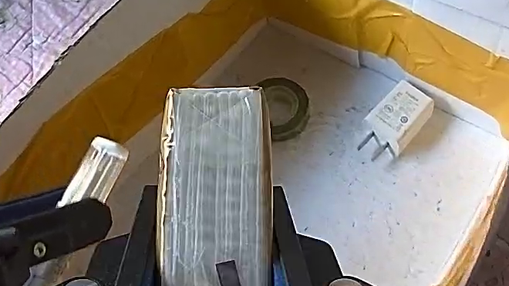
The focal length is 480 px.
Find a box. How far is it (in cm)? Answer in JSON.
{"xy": [397, 10], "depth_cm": 27.0}
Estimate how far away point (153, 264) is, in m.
0.090
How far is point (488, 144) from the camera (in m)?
0.276
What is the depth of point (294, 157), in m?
0.316
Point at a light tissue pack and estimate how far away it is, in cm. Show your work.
Position in the image: (216, 210)
Opposite edges: (158, 208), (272, 210)
Span in pixels = sqrt((272 - 158)**2 + (210 - 208)**2) = 114 px
Actual span ~ 2.4 cm
Distance = focal length * actual span / span in pixels = 480 * 2.4 / 114 = 10.1 cm
